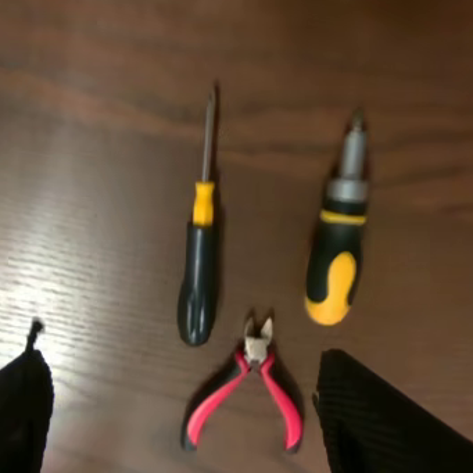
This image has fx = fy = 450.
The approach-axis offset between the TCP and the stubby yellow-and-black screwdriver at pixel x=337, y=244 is 14.9 centimeters.
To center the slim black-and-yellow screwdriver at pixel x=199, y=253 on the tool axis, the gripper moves 0.9 centimeters to the right and 5.2 centimeters down.
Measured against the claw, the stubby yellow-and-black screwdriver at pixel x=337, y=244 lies right.
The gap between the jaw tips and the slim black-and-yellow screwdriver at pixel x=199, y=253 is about 16.4 centimeters.
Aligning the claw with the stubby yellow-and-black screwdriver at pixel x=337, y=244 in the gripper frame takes 8.5 centimeters to the right and 4.4 centimeters down.
